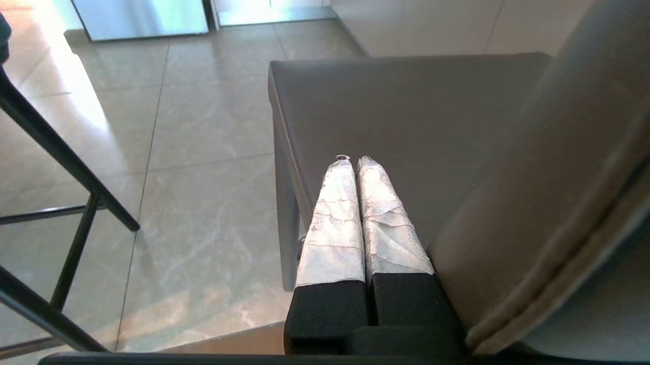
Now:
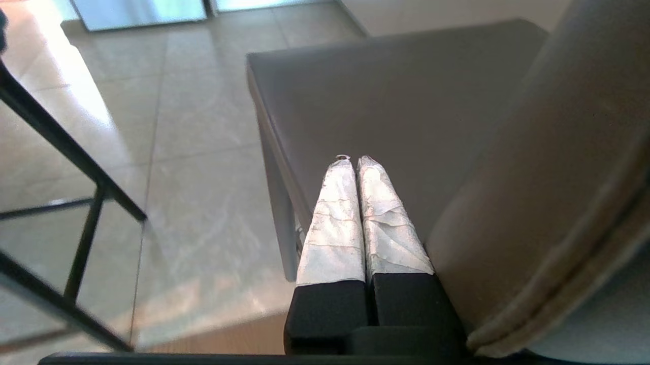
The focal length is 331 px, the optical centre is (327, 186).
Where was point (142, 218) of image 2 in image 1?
[135, 227]
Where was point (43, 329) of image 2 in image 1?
[27, 340]
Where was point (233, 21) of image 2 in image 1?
[234, 35]
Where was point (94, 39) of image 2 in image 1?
[97, 48]
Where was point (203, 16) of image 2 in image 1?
[205, 29]
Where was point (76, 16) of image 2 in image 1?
[80, 26]
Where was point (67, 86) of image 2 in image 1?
[67, 93]
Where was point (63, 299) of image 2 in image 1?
[49, 309]
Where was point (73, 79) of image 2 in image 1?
[74, 87]
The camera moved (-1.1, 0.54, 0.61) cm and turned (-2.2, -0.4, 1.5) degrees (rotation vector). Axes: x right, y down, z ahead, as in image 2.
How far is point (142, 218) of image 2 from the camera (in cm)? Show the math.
Match in image 1: (135, 227)
Lens distortion: small
Corrected for the turn = (135, 227) rotated by (2.2, 0.4, -1.5) degrees = (140, 219)
Parallax in x = 140 − 142 = -2 px, too small to triangulate
Depth by eye ≈ 92.1 cm
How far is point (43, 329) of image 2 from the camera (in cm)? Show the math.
Match in image 1: (27, 340)
Lens distortion: small
Corrected for the turn = (27, 340) rotated by (2.2, 0.4, -1.5) degrees = (40, 331)
Parallax in x = 40 − 43 = -3 px, too small to triangulate
Depth by eye ≈ 72.5 cm
